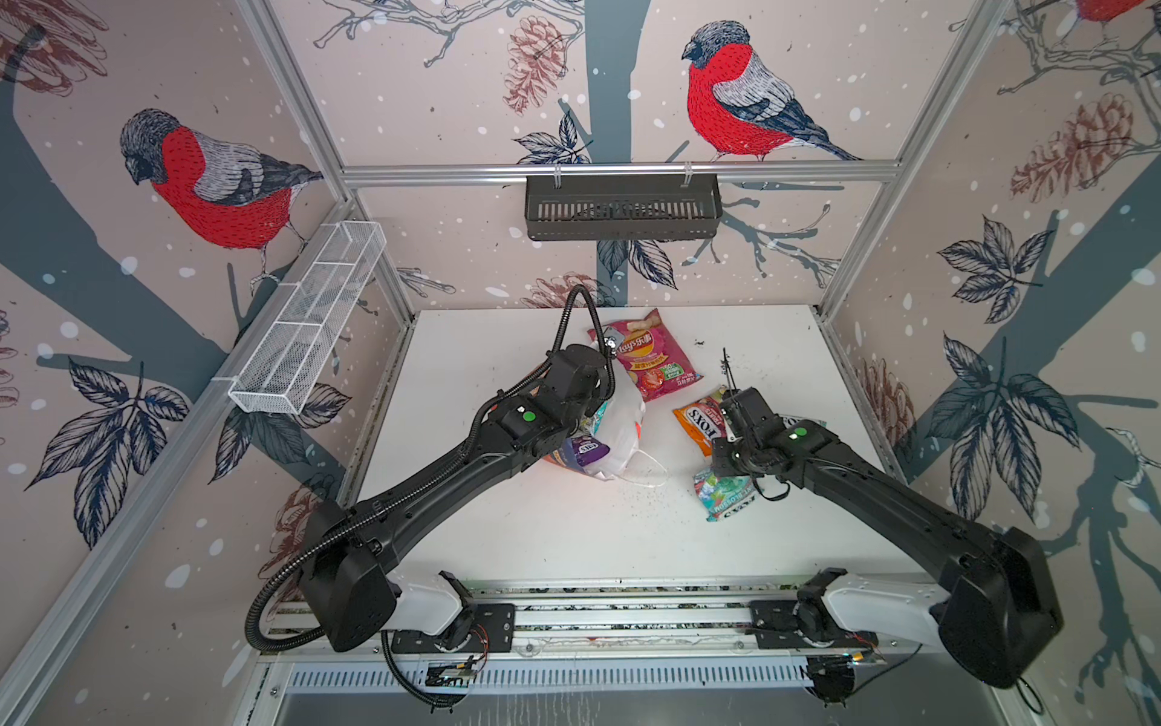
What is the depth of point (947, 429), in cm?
83.7
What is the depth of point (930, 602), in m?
0.49
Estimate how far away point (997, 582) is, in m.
0.40
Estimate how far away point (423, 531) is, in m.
0.46
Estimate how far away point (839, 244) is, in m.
1.11
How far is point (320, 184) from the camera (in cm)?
91.9
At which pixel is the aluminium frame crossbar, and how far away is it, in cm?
(349, 176), 94.2 cm
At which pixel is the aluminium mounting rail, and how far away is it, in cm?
(640, 611), 77.9 cm
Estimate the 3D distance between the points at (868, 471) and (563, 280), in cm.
86.5
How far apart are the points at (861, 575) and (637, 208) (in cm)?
85.1
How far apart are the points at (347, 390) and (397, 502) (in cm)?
66.3
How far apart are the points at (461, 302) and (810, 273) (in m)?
0.97
